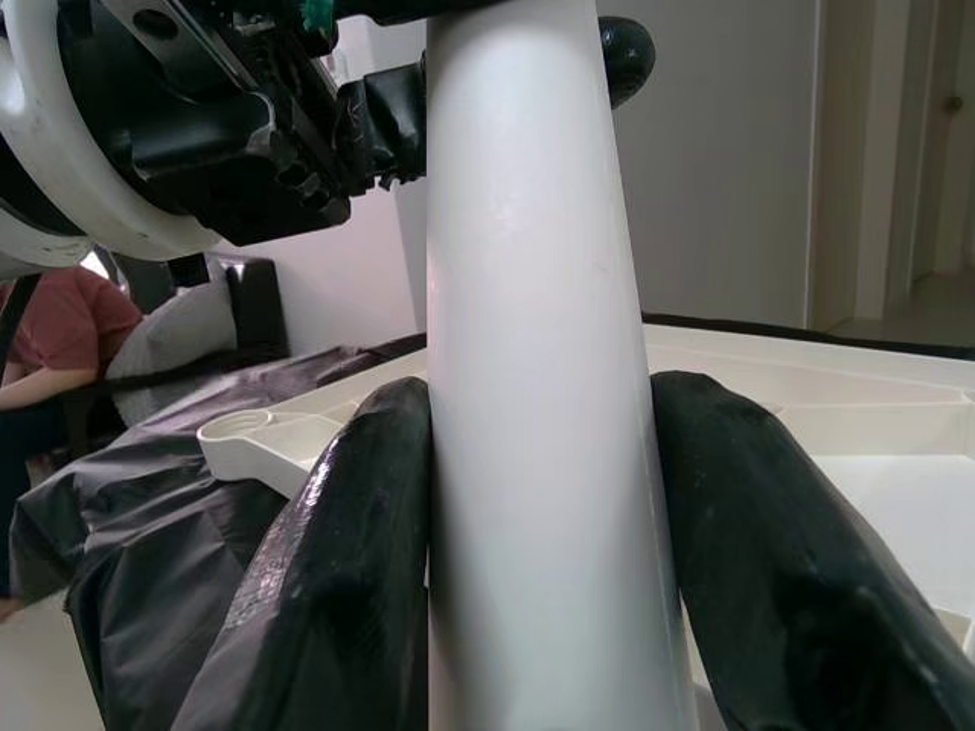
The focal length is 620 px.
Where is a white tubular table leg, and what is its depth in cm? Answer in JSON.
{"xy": [553, 577], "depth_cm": 7.3}
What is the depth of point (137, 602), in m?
0.30
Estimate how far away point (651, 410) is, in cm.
8.6
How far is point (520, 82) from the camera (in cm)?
9.3
